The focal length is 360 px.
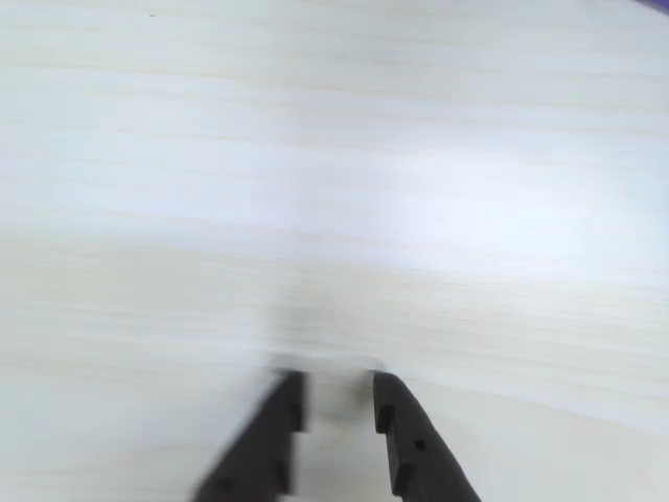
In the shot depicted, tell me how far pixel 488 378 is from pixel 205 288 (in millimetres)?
105

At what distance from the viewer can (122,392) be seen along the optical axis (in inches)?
5.31

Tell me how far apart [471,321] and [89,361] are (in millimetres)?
139

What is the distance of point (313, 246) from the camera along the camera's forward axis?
0.423ft

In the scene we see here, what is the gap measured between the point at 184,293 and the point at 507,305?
0.114 metres

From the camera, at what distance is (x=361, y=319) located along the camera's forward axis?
0.129 metres

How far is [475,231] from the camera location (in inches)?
4.94

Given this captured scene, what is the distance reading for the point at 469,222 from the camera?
12.6 cm

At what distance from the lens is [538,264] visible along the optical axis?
12.5 centimetres

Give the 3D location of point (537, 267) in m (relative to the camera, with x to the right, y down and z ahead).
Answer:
(0.080, -0.003, 0.125)

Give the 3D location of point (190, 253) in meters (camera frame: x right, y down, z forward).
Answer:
(-0.042, -0.008, 0.131)

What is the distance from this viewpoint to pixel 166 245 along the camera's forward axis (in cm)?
13.2

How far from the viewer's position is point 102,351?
135 mm

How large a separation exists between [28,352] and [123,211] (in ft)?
0.212

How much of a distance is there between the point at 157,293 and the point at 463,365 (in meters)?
0.113

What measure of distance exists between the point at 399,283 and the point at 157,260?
8.8 cm

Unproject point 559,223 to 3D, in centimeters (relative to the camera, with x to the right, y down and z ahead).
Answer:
(8.7, -1.7, 12.4)

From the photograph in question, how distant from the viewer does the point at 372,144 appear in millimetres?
126
